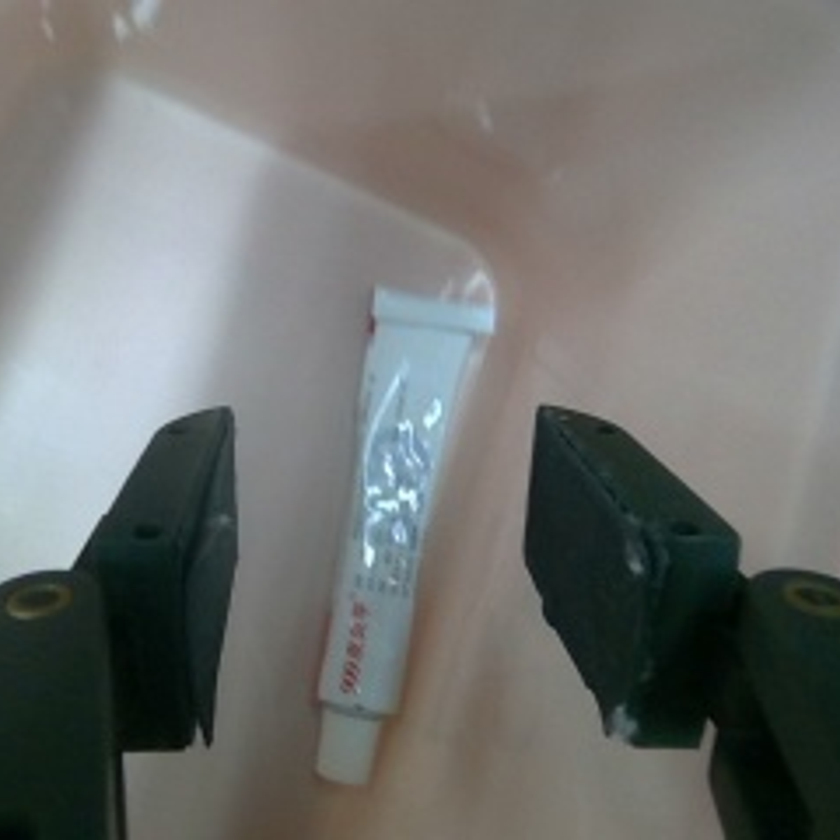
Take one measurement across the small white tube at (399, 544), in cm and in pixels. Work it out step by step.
Actual span ≈ 13.2 cm
Endpoints: (367, 779), (434, 297)
Apparent span = sqrt((434 - 367)^2 + (779 - 297)^2) = 487 px
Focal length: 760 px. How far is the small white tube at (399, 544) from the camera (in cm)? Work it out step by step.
Depth = focal length * actual span / apparent span = 760 * 13.2 / 487 = 20.6 cm
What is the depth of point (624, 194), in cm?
16.6
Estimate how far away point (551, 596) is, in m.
0.096
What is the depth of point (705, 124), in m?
0.141
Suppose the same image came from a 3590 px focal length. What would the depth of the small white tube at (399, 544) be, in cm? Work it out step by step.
Depth = focal length * actual span / apparent span = 3590 * 13.2 / 487 = 97.3 cm
